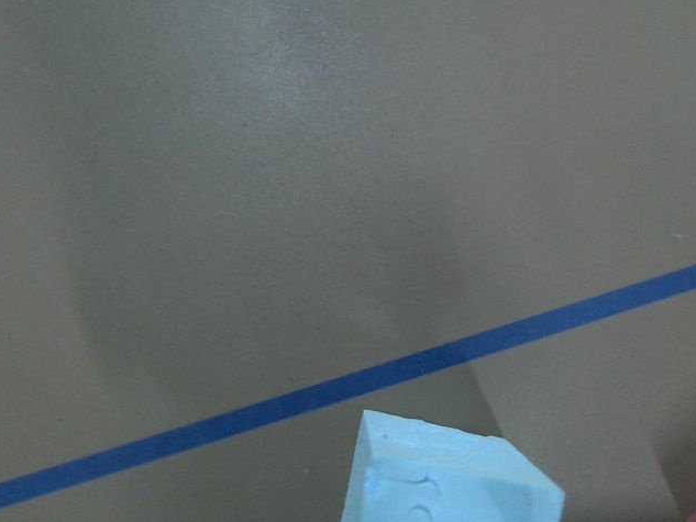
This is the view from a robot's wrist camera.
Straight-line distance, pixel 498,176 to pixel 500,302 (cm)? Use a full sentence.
Measured point to point, pixel 498,176 and pixel 500,302 are 5.2 centimeters apart.
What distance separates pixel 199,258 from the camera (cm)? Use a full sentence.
From where the picture was taken, pixel 199,258 is about 20.3 centimeters away.
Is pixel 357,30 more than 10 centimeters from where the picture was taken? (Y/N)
Y
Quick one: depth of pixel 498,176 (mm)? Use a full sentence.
In camera coordinates, pixel 498,176 has a depth of 211 millimeters.
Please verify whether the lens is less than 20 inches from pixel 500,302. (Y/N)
Y
